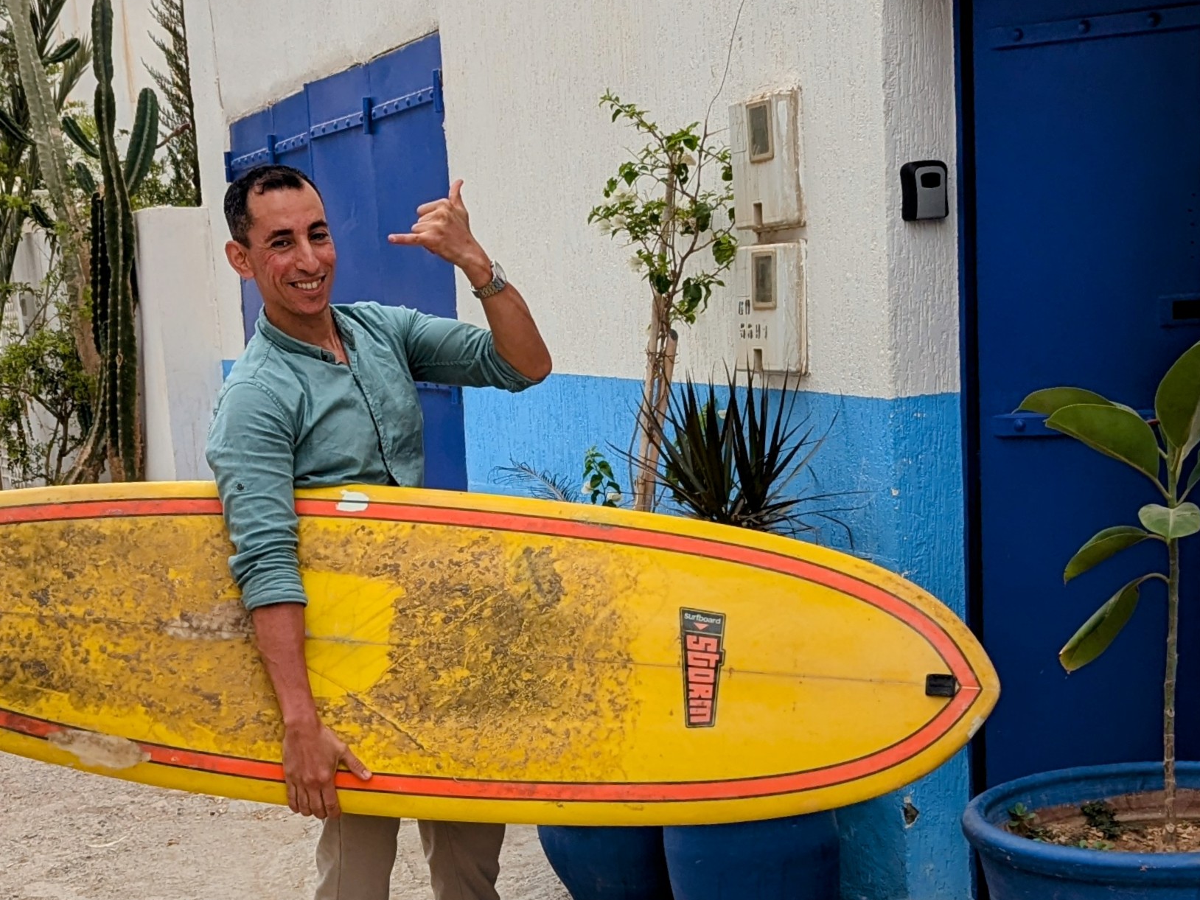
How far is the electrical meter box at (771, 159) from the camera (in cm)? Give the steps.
Endpoints: (763, 94), (770, 228)
Actual size ≈ 31.5 cm
Size in pixels = √((770 − 763)² + (228 − 94)²) = 134 px
Focal length ≈ 1840 px
Distance = focal length × actual size ÷ size in pixels = 1840 × 31.5 ÷ 134 = 432.5 cm
